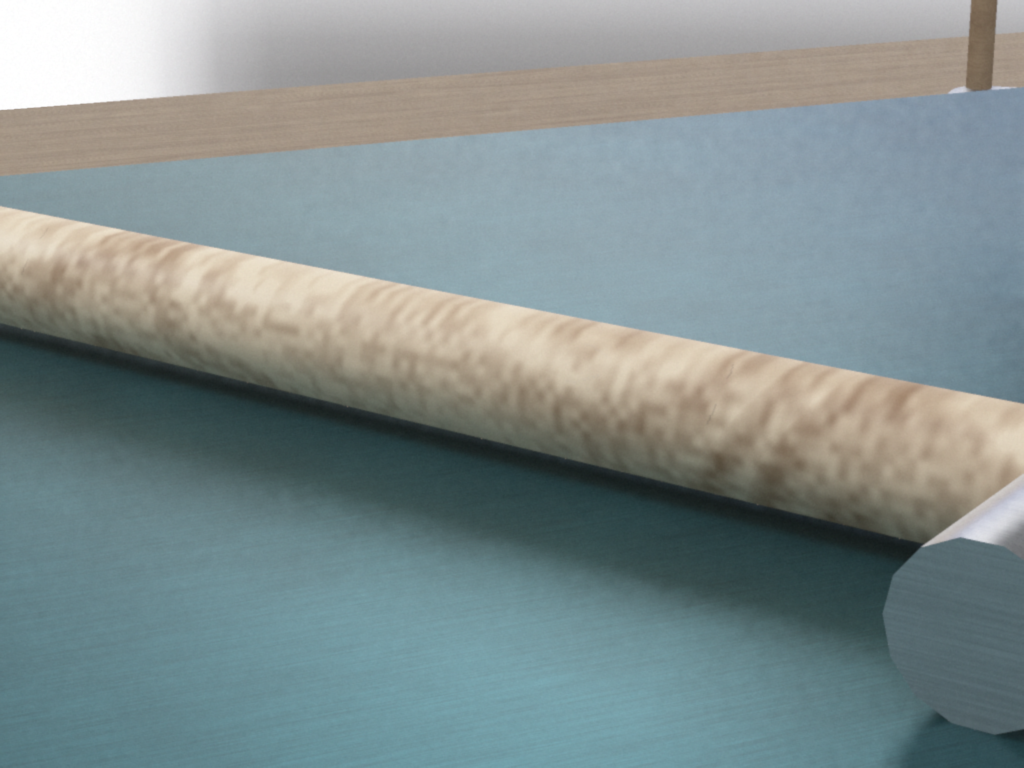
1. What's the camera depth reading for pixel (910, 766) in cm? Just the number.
26.6
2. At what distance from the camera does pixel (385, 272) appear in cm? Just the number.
49.7
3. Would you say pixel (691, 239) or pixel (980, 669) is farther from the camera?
pixel (691, 239)
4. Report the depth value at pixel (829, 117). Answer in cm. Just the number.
67.9
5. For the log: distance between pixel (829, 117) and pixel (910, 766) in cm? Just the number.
43.8
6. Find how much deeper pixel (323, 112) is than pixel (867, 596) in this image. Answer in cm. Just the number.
434.2
